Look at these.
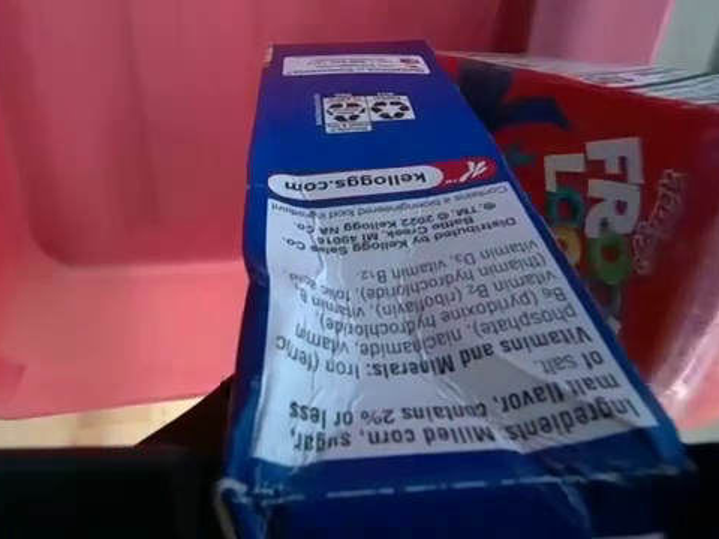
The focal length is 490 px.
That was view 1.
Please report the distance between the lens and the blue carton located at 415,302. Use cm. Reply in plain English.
From the viewpoint of this photo, the blue carton located at 415,302 is 6.3 centimetres away.
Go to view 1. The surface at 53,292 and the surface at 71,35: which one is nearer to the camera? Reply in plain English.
Of the surface at 53,292 and the surface at 71,35, the camera is closer to the surface at 71,35.
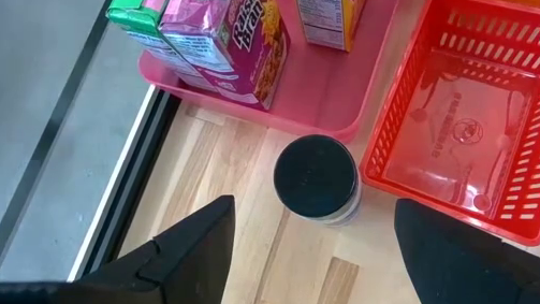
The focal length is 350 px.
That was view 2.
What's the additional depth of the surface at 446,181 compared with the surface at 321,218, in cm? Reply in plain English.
The depth of the surface at 446,181 exceeds that of the surface at 321,218 by 7.8 centimetres.
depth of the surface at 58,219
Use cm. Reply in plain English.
The surface at 58,219 appears at a camera distance of 131.8 centimetres.
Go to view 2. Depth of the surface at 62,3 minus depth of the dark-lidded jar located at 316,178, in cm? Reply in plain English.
The surface at 62,3 is more remote from the camera than the dark-lidded jar located at 316,178 by 142.5 centimetres.
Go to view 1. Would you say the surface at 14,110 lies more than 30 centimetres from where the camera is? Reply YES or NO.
NO
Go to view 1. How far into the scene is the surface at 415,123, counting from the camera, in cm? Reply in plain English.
Relative to the camera, the surface at 415,123 sits at a depth of 9.2 centimetres.
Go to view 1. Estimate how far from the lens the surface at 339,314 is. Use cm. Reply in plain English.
The distance between the lens and the surface at 339,314 is 6.1 centimetres.
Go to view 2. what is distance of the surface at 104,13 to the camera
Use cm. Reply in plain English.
From where the picture was taken, the surface at 104,13 is about 151.8 centimetres away.
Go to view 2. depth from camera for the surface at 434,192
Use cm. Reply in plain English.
The range from the camera to the surface at 434,192 is 26.4 centimetres.
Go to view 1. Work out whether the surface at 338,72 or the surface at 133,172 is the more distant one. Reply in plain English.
From the camera's viewpoint, the farther of the surface at 338,72 and the surface at 133,172 is the surface at 133,172.
